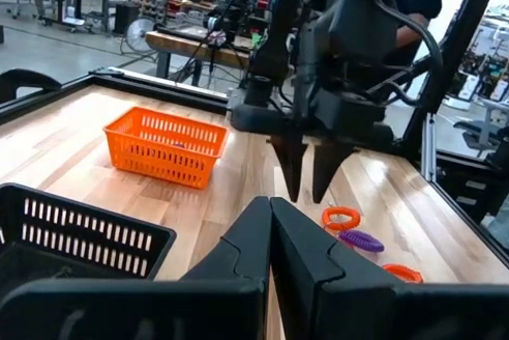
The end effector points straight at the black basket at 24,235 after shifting 20 cm left and 11 cm down.
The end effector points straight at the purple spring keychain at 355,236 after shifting 12 cm right and 17 cm down.
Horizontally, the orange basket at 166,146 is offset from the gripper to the left.
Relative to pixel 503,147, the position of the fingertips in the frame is lower.
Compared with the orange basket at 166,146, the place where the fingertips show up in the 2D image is lower.
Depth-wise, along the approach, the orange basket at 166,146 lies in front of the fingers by 30 cm.
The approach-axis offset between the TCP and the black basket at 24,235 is 15 cm.
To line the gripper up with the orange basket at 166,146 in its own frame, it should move 11 cm left and 8 cm down.
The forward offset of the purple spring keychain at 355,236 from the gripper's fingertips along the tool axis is 25 cm.
